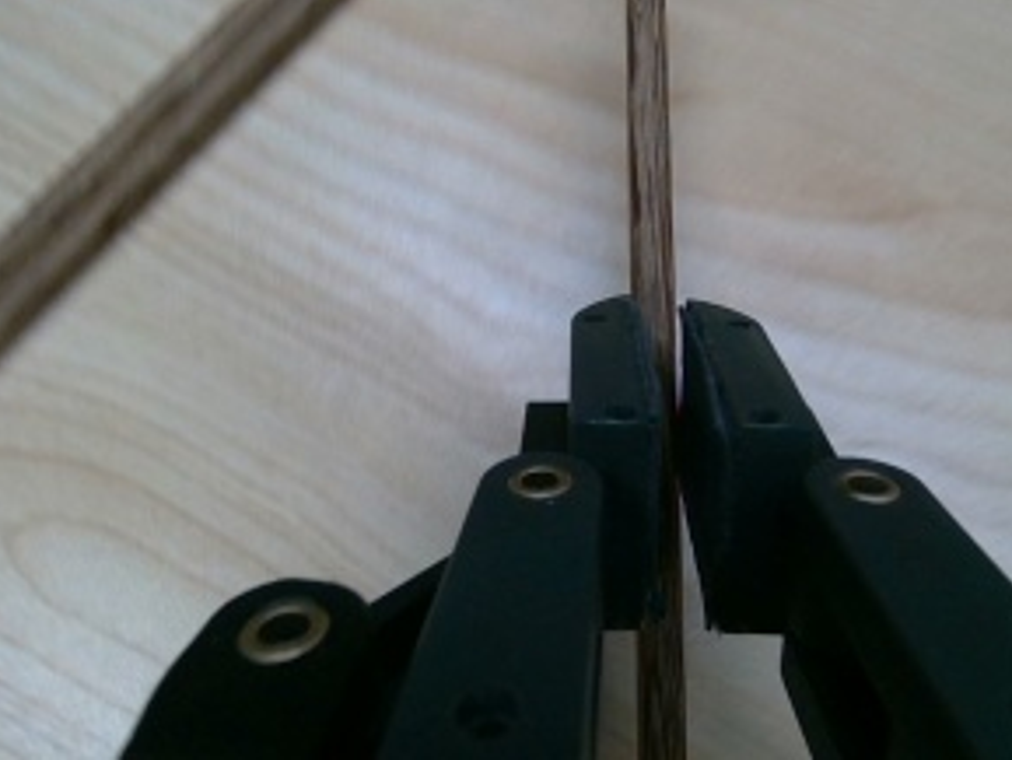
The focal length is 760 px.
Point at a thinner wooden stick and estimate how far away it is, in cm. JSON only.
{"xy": [8, 285], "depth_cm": 12.3}
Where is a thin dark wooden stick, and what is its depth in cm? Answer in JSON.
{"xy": [653, 264], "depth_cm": 10.6}
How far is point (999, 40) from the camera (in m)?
0.17
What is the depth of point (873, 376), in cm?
13.1
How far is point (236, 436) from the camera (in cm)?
12.0
